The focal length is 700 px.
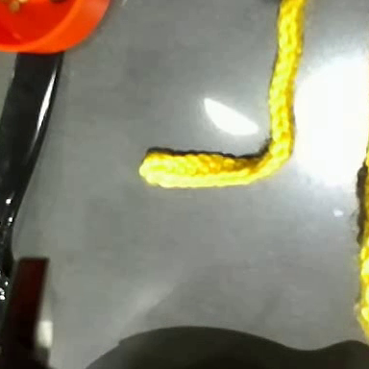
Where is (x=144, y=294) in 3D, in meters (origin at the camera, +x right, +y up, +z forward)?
(-0.020, -0.056, 0.353)

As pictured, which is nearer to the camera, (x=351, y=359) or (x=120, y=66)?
(x=120, y=66)

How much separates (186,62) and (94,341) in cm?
15.7

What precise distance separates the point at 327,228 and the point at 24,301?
8.36 inches

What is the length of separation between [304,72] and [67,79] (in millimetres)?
104

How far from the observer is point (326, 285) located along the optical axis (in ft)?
1.083

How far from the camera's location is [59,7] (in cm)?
29.4

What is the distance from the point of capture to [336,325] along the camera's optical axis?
33.6 centimetres

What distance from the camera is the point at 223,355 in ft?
1.168

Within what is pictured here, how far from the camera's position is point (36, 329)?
0.123m

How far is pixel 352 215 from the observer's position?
31.6cm

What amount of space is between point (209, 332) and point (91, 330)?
0.208 ft

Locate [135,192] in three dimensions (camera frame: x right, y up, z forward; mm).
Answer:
(-23, -4, 334)

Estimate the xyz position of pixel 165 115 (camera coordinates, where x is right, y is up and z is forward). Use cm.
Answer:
(-0.9, 3.1, 31.7)

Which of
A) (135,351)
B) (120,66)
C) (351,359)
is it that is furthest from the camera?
(135,351)

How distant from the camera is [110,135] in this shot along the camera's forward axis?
32.6cm

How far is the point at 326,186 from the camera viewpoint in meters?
0.314

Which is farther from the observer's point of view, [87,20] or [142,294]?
[142,294]

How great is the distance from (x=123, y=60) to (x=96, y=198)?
0.069m

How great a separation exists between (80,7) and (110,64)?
5.2 centimetres

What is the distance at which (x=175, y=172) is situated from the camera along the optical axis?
0.317 meters

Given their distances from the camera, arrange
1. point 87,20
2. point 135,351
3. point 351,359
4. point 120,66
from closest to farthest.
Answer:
point 87,20 < point 120,66 < point 351,359 < point 135,351
